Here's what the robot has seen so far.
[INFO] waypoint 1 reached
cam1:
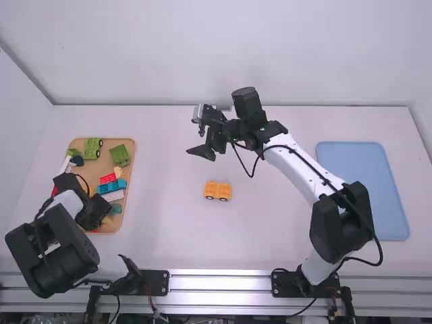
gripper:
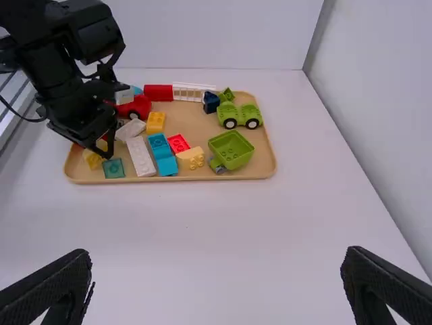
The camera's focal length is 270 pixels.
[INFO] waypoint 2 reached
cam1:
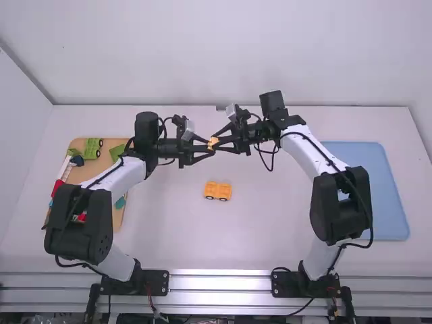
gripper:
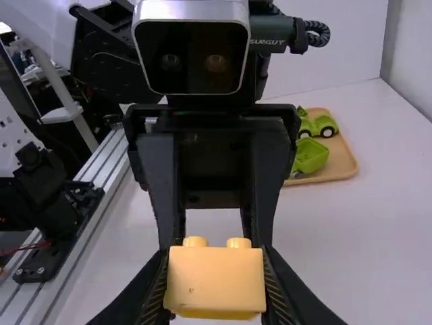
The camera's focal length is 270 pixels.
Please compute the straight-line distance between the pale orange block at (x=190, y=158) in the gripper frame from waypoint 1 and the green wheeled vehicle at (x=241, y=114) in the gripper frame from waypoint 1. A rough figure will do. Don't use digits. Seventeen centimetres
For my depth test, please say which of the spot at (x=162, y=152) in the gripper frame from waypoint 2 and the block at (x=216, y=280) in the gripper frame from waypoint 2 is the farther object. The spot at (x=162, y=152) in the gripper frame from waypoint 2
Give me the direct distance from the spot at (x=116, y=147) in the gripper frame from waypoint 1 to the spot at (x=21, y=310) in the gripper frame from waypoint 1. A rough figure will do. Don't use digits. Forty-seven centimetres
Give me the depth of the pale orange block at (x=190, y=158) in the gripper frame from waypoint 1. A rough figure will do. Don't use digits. Forty-six centimetres
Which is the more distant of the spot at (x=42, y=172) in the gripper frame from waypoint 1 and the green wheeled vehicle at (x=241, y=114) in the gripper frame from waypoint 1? The green wheeled vehicle at (x=241, y=114) in the gripper frame from waypoint 1
